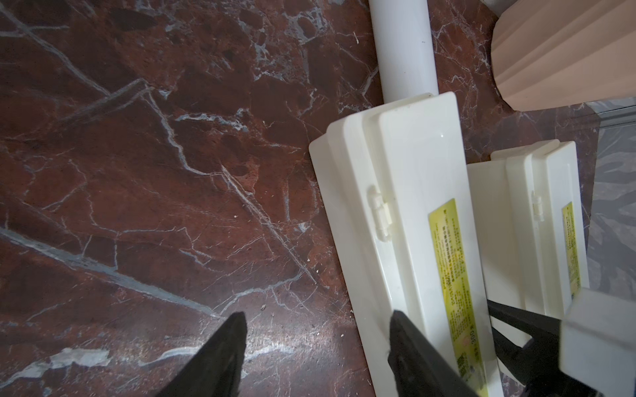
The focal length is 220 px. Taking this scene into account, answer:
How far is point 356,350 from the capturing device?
253 millimetres

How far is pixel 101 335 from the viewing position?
0.16 m

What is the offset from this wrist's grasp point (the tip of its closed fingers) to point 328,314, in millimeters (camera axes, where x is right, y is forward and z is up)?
(12, 143, -67)

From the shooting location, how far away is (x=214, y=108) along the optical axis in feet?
0.62

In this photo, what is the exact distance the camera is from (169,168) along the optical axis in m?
0.18

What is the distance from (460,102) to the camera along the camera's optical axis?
12.78 inches

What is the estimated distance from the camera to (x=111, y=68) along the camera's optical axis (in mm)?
161

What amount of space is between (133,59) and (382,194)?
20.3cm

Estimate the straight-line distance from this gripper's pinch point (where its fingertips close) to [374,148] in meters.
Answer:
0.10

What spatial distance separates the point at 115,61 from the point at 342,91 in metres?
0.19

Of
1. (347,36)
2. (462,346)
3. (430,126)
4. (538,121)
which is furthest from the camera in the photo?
(538,121)

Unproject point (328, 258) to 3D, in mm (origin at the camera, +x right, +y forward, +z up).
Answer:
(12, 237, -61)

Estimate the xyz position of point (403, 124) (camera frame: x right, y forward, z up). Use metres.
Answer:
(0.054, 0.138, 0.042)

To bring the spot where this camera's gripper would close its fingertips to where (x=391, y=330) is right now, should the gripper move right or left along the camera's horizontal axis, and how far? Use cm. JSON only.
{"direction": "right", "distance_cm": 3.1}

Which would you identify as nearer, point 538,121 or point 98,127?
point 98,127

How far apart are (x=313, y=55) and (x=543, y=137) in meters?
0.49

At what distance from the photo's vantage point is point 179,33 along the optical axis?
0.18 metres

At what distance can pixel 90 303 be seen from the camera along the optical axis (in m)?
0.16

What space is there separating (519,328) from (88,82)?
1.196 ft

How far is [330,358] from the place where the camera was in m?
0.24

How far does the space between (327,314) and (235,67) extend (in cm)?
24.2

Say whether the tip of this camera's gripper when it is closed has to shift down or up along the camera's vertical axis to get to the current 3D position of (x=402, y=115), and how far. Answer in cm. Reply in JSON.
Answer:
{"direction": "up", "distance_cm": 9.8}

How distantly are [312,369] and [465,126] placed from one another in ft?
1.19

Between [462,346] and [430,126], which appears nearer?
[430,126]

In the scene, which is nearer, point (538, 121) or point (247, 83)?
point (247, 83)

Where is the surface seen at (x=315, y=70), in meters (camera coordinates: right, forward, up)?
(-0.001, 0.228, 0.121)

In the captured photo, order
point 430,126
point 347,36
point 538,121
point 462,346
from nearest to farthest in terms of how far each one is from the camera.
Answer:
point 430,126, point 462,346, point 347,36, point 538,121
